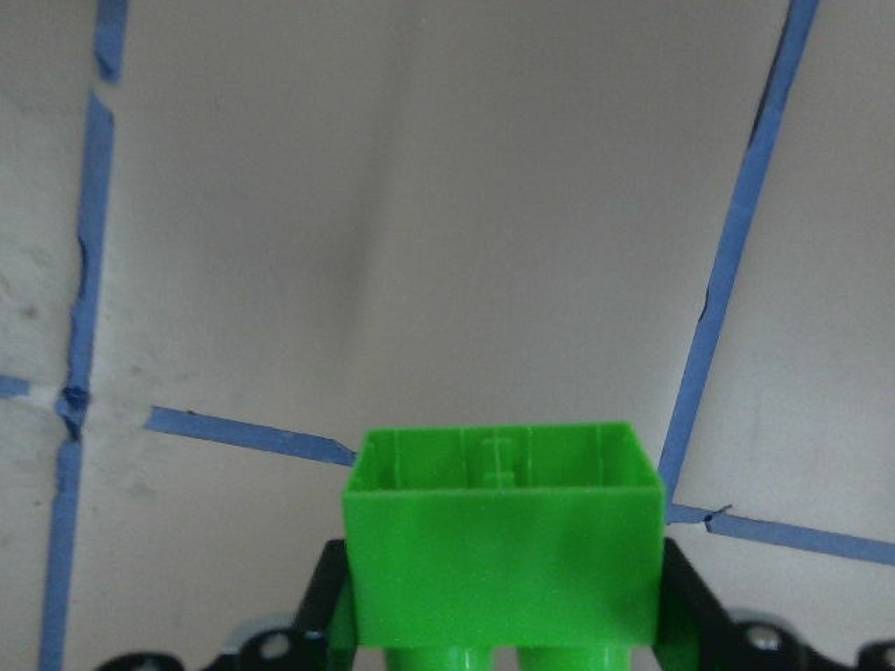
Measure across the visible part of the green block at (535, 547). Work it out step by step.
Actual span ≈ 6.3 cm
Edges: (348, 552), (661, 544)
Span in the image = √((661 − 348)² + (552 − 544)²) = 313 px
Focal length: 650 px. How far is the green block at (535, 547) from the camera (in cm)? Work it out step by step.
Depth = focal length × actual span ÷ span in the image = 650 × 6.3 ÷ 313 = 13.1 cm
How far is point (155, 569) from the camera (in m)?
0.268
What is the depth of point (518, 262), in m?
0.248
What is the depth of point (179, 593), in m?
0.270
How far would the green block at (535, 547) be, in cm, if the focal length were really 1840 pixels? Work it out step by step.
Depth = focal length × actual span ÷ span in the image = 1840 × 6.3 ÷ 313 = 37.0 cm
